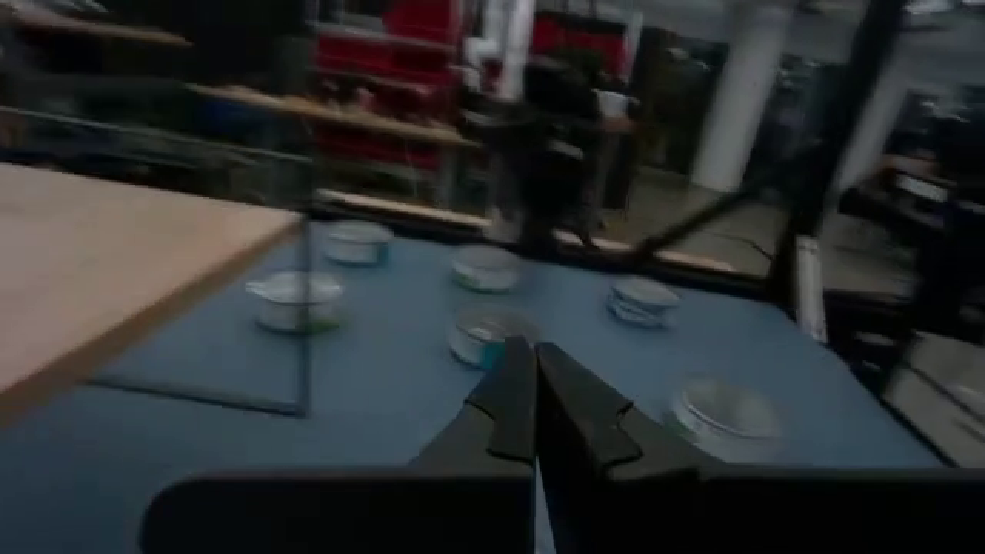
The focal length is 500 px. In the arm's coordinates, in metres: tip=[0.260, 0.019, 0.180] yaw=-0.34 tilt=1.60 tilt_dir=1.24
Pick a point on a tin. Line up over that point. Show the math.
Tin: at (480, 334)
Where the gripper would land: below the image
Gap right in the image ≈ -0.004 m
Gap up in the image ≈ 0.305 m
Image right, in the arm's axes = (cos(yaw), sin(yaw)) = (cos(-0.34), sin(-0.34)) = (0.943, -0.333)
Image up, in the arm's axes = (-sin(yaw), cos(yaw)) = (0.333, 0.943)
Move = gap right × image right + gap up × image up = -0.004 × (0.943, -0.333) + 0.305 × (0.333, 0.943) = (0.098, 0.289) m
Target = tip + move = (0.260, 0.019) + (0.098, 0.289) = (0.358, 0.308) m
Distance to move = √(0.098² + 0.289²) = 0.305 m
Lined up before the move (within 0.02 m)? 0.305 ≥ 0.02, so no
